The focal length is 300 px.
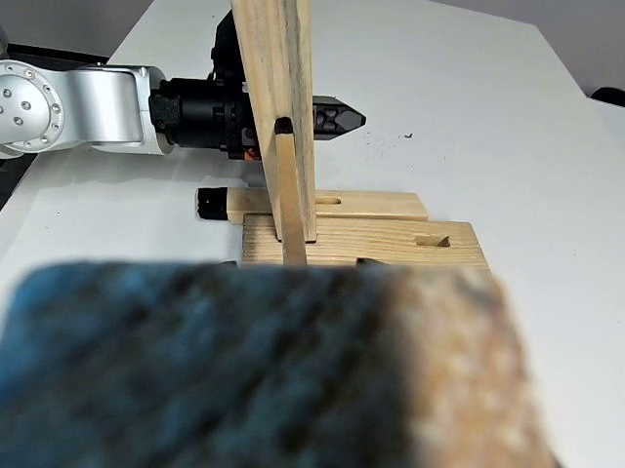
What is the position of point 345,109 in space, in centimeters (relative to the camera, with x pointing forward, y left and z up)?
(21.2, -2.8, 10.1)

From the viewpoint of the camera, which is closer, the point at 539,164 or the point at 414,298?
the point at 414,298

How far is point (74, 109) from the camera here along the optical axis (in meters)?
0.206

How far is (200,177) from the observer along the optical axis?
0.305 meters

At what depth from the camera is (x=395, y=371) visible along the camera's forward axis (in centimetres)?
7.0

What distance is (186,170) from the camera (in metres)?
0.308

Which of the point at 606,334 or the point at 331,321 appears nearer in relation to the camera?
the point at 331,321

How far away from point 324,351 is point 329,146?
319 mm

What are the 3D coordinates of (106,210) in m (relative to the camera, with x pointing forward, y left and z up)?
(0.275, 0.184, 0.038)

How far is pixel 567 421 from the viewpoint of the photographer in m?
0.231

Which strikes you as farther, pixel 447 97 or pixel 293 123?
pixel 447 97

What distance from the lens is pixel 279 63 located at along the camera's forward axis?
14.9 centimetres

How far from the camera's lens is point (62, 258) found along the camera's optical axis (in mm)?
248

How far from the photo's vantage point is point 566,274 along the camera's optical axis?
0.984 ft

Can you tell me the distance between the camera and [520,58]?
1.668ft

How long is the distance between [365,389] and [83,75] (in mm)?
259

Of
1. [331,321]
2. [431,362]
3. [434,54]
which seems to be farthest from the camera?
[434,54]

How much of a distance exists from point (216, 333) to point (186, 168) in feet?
0.926

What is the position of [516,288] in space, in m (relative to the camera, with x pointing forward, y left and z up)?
(0.285, -0.202, -0.036)

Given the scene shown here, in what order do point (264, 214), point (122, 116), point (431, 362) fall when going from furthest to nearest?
point (264, 214) → point (122, 116) → point (431, 362)

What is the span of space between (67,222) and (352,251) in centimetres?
25.4

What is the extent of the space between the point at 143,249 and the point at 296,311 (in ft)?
0.772

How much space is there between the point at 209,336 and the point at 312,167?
0.142 m
